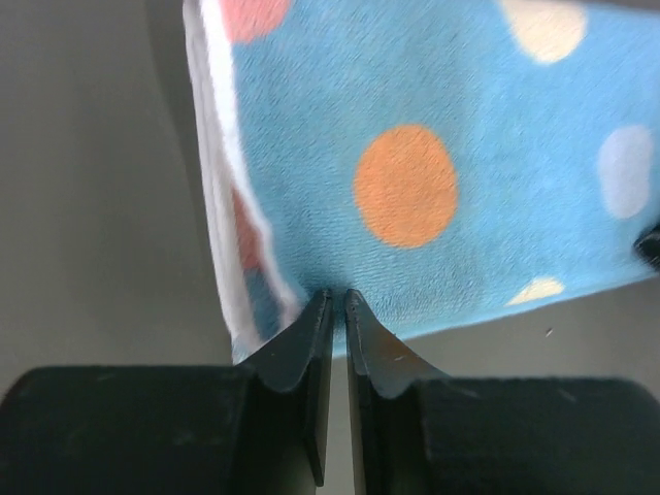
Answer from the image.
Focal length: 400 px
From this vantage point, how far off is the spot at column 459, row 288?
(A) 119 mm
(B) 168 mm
B
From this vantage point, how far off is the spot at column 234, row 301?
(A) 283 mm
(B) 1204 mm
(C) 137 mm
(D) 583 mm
C
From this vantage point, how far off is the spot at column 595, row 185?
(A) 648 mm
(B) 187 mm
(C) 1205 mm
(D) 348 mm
B
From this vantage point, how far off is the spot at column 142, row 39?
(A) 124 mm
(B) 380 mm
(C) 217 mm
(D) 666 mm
A
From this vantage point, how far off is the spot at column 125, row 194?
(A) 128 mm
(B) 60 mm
A
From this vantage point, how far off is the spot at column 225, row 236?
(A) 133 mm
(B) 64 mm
A
